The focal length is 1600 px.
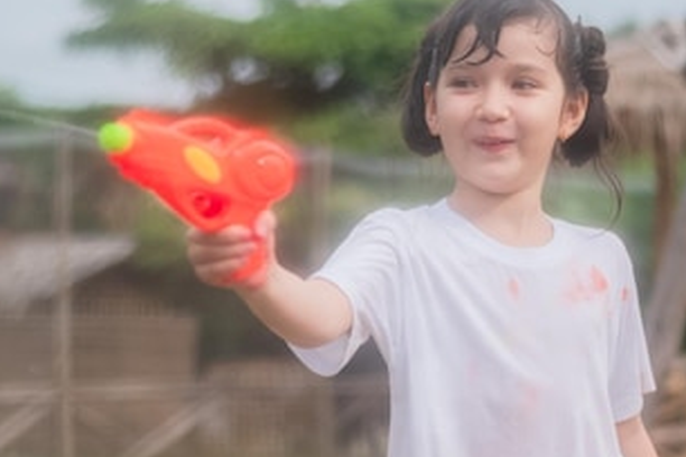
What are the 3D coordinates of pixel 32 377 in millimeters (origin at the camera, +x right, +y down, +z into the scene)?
(-2066, 993, 10681)

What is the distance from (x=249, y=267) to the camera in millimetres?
1462

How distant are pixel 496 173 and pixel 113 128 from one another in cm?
56

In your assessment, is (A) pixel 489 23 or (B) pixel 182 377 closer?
(A) pixel 489 23

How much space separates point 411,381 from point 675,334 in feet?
16.2

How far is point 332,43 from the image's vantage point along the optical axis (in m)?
17.4

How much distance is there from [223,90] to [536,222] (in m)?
16.5

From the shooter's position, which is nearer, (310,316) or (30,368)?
(310,316)

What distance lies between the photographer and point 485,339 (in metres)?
1.75

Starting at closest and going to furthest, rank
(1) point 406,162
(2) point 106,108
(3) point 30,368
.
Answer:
(3) point 30,368 → (1) point 406,162 → (2) point 106,108

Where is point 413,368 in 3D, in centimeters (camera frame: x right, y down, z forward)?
(8, 15, 174)

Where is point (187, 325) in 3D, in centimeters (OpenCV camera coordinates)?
(-113, 71, 1161)

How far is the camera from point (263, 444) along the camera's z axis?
11501 mm

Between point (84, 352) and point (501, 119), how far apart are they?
941 cm

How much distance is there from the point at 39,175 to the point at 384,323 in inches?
504

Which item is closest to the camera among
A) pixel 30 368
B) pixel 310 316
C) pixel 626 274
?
pixel 310 316

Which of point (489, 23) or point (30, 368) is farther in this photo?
point (30, 368)

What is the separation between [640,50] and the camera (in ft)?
31.5

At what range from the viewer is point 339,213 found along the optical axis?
1248 centimetres

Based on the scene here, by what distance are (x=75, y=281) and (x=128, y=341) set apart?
4.94ft

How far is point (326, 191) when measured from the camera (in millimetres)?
11387

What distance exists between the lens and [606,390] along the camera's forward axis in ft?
6.01

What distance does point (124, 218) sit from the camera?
13.6 m
